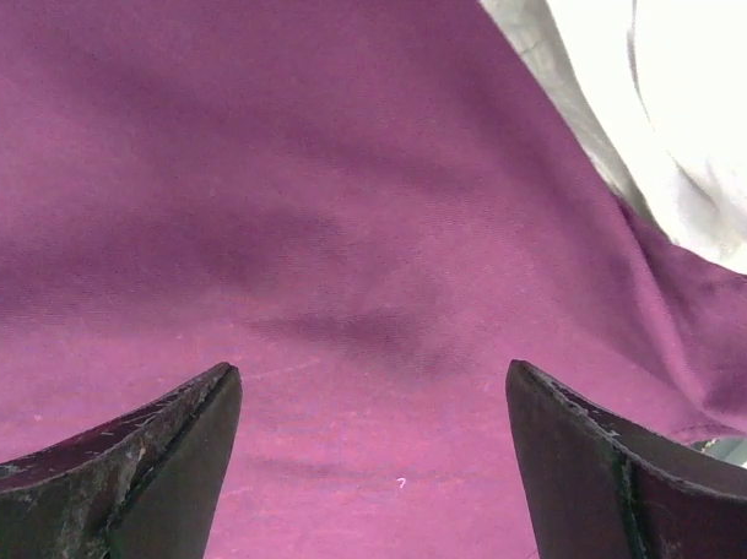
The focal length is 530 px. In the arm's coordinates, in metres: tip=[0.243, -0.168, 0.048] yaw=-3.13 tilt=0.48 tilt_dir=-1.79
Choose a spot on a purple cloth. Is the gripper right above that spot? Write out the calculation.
Purple cloth: pixel (276, 186)
Spot straight below the gripper: (362, 319)
Offset right in the image: about -0.025 m
Offset up in the image: about 0.045 m
Image right, in the arm's axes = (cos(yaw), sin(yaw)) = (cos(-3.13), sin(-3.13)) = (-1.000, -0.012)
Image up, in the arm's axes = (-sin(yaw), cos(yaw)) = (0.012, -1.000)
Move = offset right * image right + offset up * image up = -0.025 * (-1.000, -0.012) + 0.045 * (0.012, -1.000) = (0.026, -0.045) m
New position = tip + move = (0.243, -0.168) + (0.026, -0.045) = (0.269, -0.213) m
Distance to move = sqrt(0.026^2 + (-0.045)^2) = 0.052 m
Lined up (within 0.02 m)? 0.052 >= 0.02, so no
